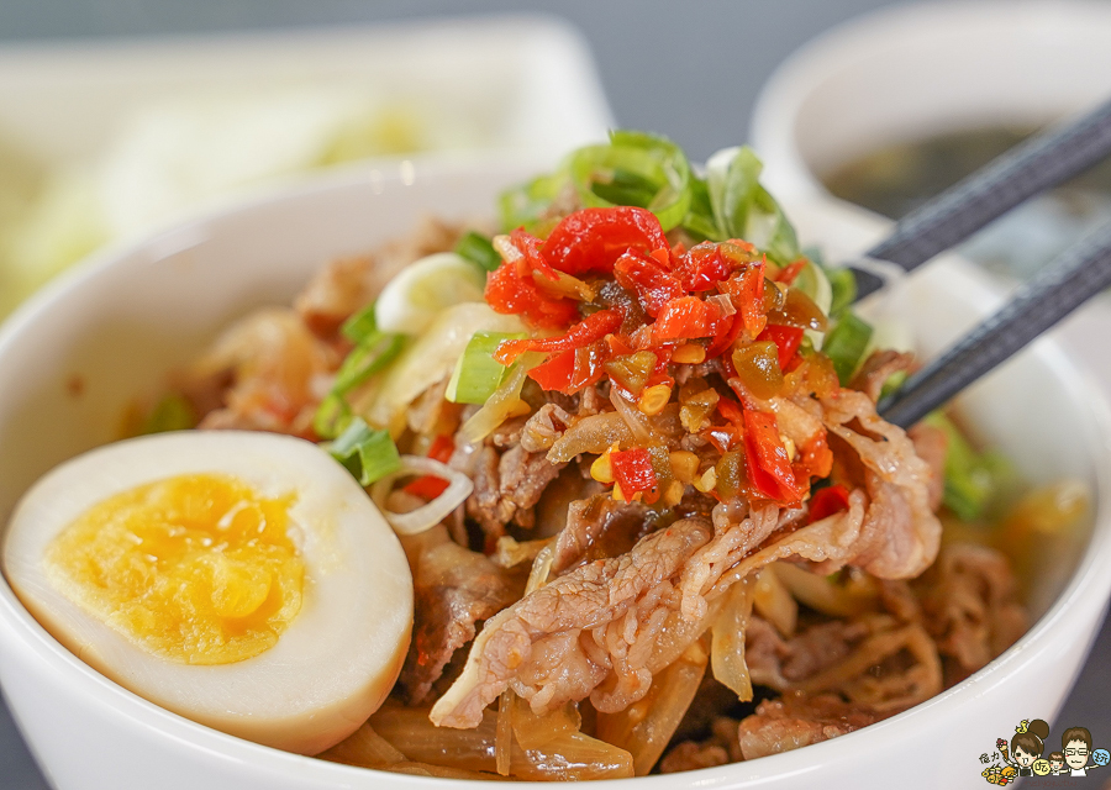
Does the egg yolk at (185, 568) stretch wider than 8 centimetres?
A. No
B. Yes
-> A
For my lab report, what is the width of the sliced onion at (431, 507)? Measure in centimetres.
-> 1.1 centimetres.
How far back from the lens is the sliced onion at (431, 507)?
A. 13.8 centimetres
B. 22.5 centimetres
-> B
